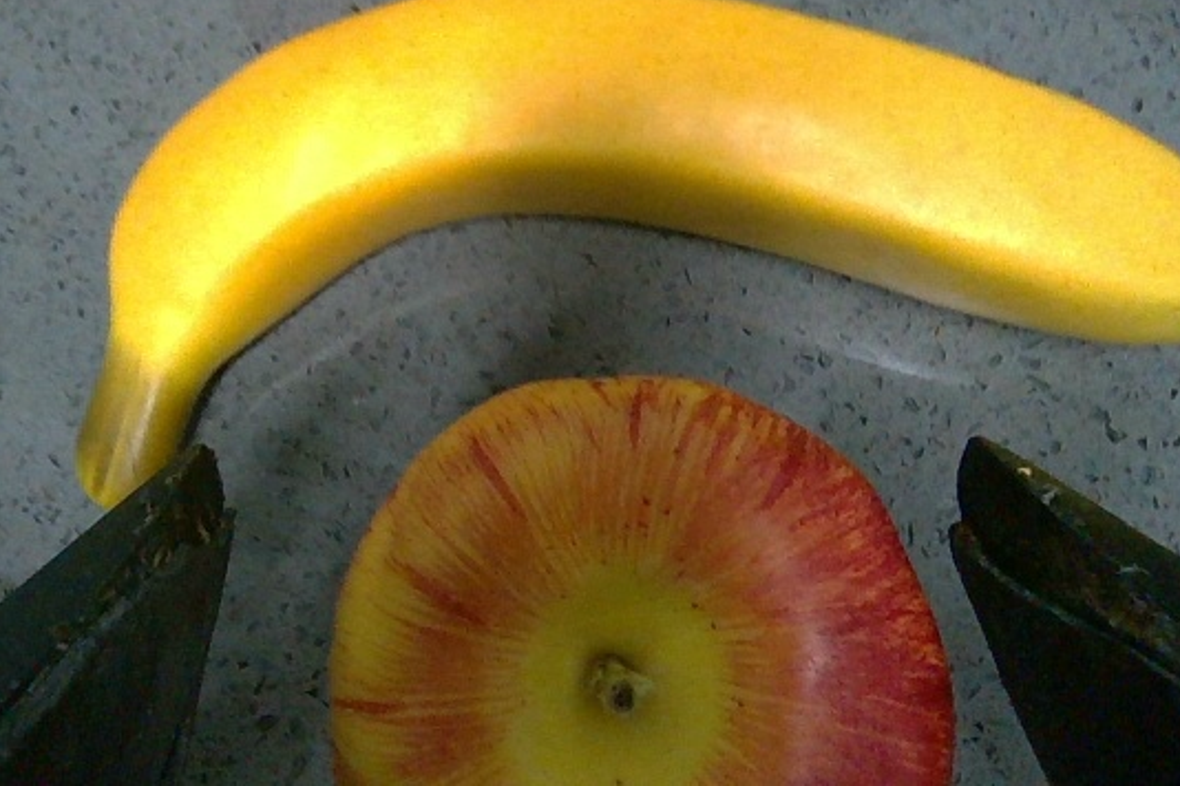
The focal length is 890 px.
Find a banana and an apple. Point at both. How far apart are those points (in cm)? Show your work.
Banana: pixel (922, 173), depth ≈ 13.3 cm
Apple: pixel (628, 581), depth ≈ 8.2 cm
Difference across the image ≈ 6.8 cm
Depth difference = 13.3 - 8.2 = 5.1 cm
Total distance = sqrt(difference across the image^2 + depth difference^2) = sqrt(6.8^2 + 5.1^2) = 8.5 cm
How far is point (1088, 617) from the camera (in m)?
0.080
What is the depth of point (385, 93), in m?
0.148
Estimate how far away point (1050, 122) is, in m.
0.134
